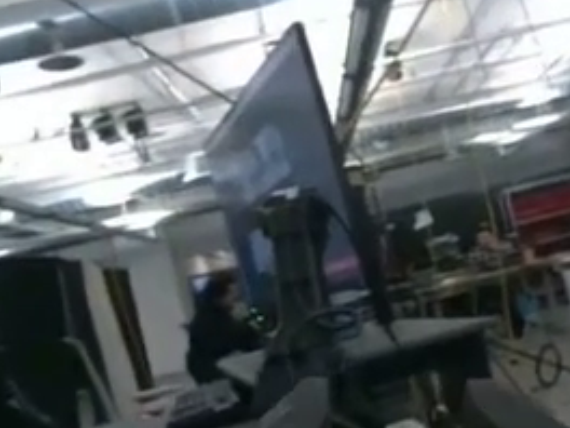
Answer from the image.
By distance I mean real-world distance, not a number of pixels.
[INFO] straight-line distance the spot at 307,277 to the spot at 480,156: 4555 mm
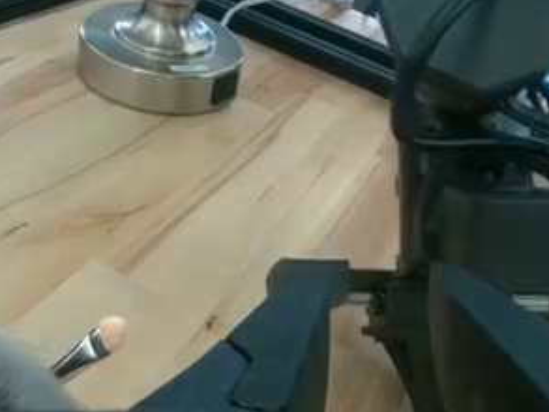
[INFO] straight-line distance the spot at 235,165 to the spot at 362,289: 170 mm
